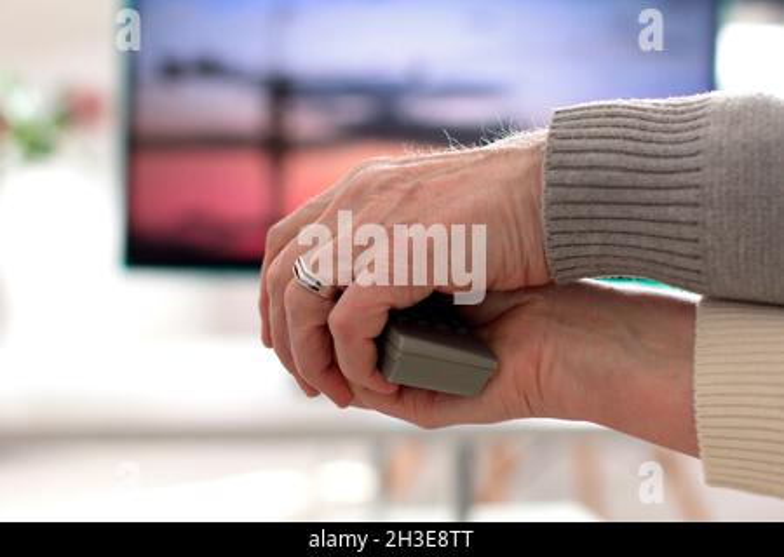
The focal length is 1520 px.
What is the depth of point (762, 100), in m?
0.627
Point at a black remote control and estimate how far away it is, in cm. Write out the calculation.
Pixel: (434, 350)
Endpoints: (384, 329), (492, 373)
Size in pixels = sqrt((492 - 384)^2 + (373 - 329)^2) = 117 px
Actual size: about 5.2 cm
Depth = focal length * actual size / size in pixels = 1520 * 5.2 / 117 = 67.6 cm
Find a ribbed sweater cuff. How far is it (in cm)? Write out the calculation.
Pixel: (626, 190)
Endpoints: (612, 274), (642, 101)
Size in pixels = sqrt((642 - 612)^2 + (274 - 101)^2) = 176 px
Actual size: about 7.4 cm
Depth = focal length * actual size / size in pixels = 1520 * 7.4 / 176 = 63.9 cm
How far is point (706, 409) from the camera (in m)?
0.643
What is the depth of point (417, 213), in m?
0.658
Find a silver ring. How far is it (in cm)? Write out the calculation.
Pixel: (312, 281)
Endpoints: (295, 265), (333, 298)
Size in pixels = sqrt((333 - 295)^2 + (298 - 265)^2) = 50 px
Actual size: about 2.2 cm
Depth = focal length * actual size / size in pixels = 1520 * 2.2 / 50 = 66.9 cm
